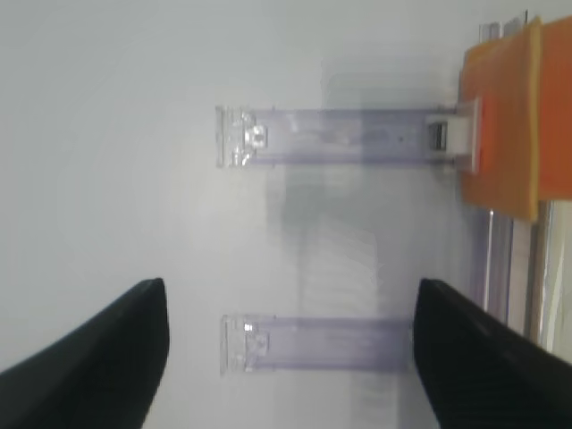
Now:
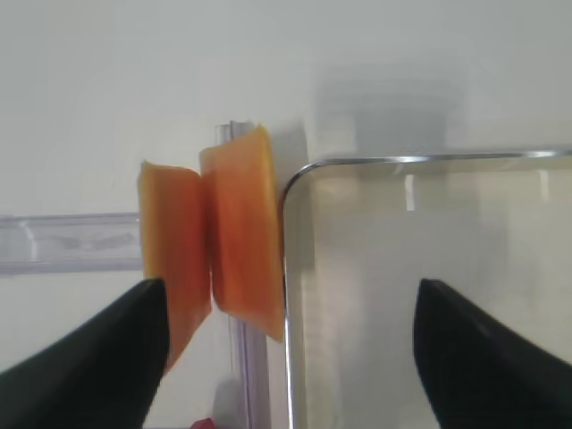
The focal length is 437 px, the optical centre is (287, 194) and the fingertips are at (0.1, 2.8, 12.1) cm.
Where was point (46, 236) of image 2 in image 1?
[306, 129]
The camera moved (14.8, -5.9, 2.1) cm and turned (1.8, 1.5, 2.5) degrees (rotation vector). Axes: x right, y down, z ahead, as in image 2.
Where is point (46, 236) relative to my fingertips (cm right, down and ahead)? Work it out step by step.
In image 1: (306, 129)
Lens distortion: small
Without the rotation = (306, 129) rotated by (-1.8, -1.5, -2.5) degrees = (292, 142)
Disparity in x = 292 − 46 = 246 px
Pixels from centre = 292 − 287 = 5 px
Depth = (focal length × move right − pixels from centre × move ahead) / disparity = (437 × 14.8 − 5 × 2.1) / 246 = (6467.6 − 10.5) / 246 = 6457.1 / 246 = 26.2 cm
Right of the camera = (x − centre x) × depth / focal length = (46 − 287) × 26.2 / 437 = -14.4 cm
Down from the camera = (y − centre y) × depth / focal length = (236 − 194) × 26.2 / 437 = 2.5 cm
Offset = (right, down, depth) − fingertips = (-14.4, 2.5, 26.2) − (0.1, 2.8, 12.1) = (-14.5, -0.3, 14.1) cm
If I closed now, would that point be between the fingertips? no
